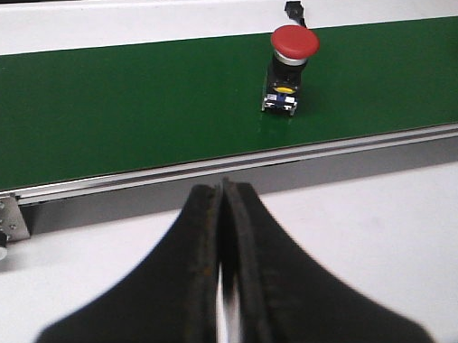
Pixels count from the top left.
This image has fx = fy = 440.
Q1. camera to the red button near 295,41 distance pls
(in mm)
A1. approx. 342 millimetres

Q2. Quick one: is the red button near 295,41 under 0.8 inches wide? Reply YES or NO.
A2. NO

